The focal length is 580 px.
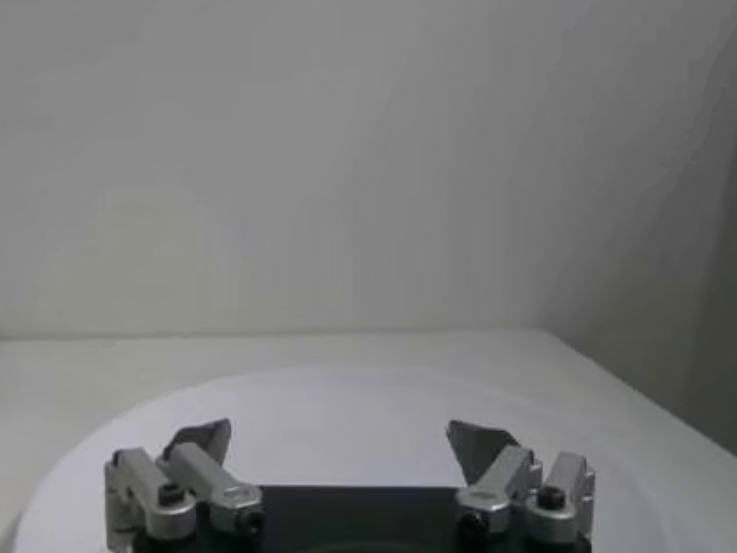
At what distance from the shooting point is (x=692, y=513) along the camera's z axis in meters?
0.338

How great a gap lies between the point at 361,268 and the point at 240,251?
13.4 cm

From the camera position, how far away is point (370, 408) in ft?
1.391

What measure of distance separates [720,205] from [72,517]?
2.411ft

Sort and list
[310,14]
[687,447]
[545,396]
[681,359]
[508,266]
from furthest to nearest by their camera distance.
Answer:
[681,359] > [508,266] > [310,14] > [545,396] > [687,447]

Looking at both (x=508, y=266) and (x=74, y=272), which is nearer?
(x=74, y=272)

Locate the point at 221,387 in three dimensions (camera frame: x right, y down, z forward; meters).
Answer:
(-0.104, 0.078, 0.397)

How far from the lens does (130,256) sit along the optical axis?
0.602 m

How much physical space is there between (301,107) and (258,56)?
6.5 cm

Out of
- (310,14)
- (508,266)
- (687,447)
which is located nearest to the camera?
(687,447)

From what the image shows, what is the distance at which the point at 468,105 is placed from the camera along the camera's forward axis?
2.061 feet

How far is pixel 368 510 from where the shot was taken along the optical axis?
0.152m

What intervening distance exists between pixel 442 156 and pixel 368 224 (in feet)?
0.349

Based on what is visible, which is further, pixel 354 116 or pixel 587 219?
pixel 587 219

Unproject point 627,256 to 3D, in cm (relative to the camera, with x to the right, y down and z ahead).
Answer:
(29.8, -2.3, 70.3)

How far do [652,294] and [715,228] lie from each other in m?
0.103

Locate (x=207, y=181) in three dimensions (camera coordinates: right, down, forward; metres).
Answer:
(-0.170, -0.100, 0.599)

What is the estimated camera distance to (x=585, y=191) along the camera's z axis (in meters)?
0.675

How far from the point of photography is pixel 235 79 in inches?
22.98

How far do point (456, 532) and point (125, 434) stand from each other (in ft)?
0.806

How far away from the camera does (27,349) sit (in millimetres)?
572

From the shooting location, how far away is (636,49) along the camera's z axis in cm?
65.0

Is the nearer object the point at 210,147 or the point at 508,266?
the point at 210,147
